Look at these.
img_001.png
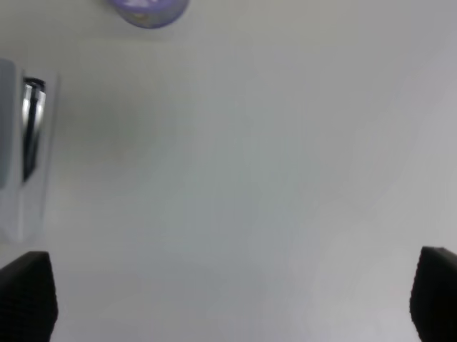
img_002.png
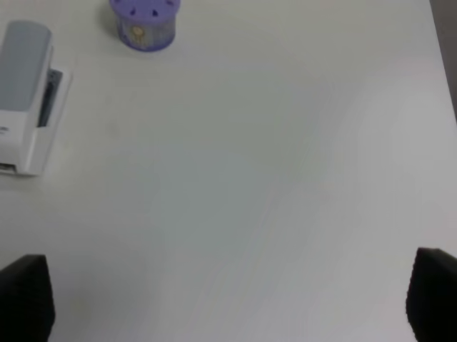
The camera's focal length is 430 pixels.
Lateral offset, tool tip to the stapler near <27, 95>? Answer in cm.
Left by 16.2 cm.
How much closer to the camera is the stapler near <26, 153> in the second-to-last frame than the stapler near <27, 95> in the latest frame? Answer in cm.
6.0 cm.
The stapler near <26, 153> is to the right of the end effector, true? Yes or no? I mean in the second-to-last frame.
No.
